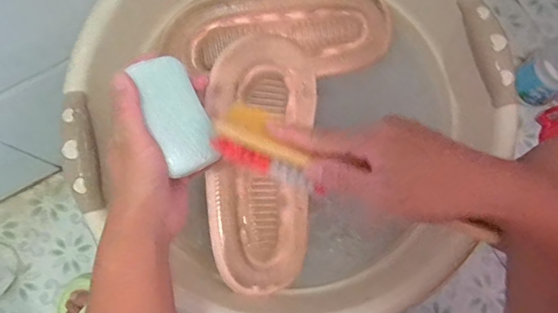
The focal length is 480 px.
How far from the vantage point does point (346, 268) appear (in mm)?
517

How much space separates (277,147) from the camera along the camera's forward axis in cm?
34.5

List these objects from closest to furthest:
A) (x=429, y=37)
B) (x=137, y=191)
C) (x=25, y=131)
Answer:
(x=137, y=191) → (x=429, y=37) → (x=25, y=131)

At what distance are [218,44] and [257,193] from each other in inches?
7.25

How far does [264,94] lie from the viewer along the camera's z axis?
490mm

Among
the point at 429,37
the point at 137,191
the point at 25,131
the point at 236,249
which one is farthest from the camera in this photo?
the point at 25,131

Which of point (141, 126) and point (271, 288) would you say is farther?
point (271, 288)

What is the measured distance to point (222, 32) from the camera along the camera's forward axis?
21.37 inches

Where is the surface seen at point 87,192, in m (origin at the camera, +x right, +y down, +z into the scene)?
(-0.175, 0.033, 0.438)

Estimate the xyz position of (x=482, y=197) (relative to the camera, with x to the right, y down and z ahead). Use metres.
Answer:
(0.126, 0.025, 0.297)

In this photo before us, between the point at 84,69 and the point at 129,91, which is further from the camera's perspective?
the point at 84,69

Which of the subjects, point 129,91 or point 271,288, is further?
point 271,288

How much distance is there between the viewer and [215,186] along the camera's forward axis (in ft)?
1.505

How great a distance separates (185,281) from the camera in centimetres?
46.0

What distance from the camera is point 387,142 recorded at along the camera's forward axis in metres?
0.315

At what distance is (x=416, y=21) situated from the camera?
0.539 meters

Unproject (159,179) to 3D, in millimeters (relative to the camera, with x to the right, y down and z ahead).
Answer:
(-88, 17, 352)

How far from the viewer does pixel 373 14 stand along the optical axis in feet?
1.785

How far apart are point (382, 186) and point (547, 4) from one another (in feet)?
2.848

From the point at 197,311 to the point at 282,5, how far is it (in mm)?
336

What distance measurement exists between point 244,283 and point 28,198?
0.603m

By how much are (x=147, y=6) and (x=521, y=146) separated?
0.712 m

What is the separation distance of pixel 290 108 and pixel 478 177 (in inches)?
9.34
